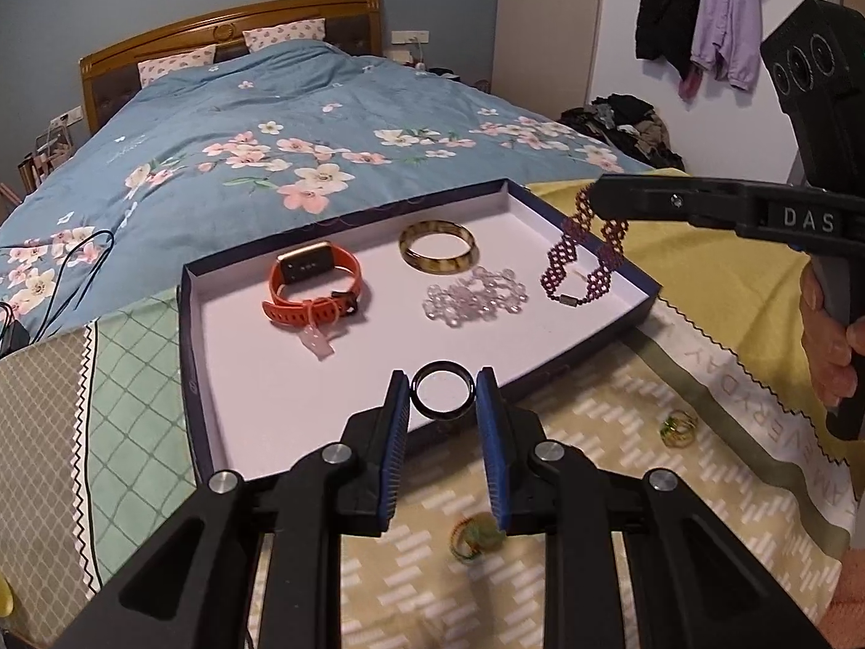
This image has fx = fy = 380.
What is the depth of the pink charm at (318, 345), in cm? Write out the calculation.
True size ≈ 2.3 cm
Edge pixels: (303, 328), (328, 356)
Size in pixels = √((328 - 303)² + (356 - 328)²) = 38 px
Depth = focal length · true size / size in pixels = 380 · 2.3 / 38 = 23.0 cm
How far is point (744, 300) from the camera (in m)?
0.276
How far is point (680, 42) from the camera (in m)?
1.088
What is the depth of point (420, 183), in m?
0.560
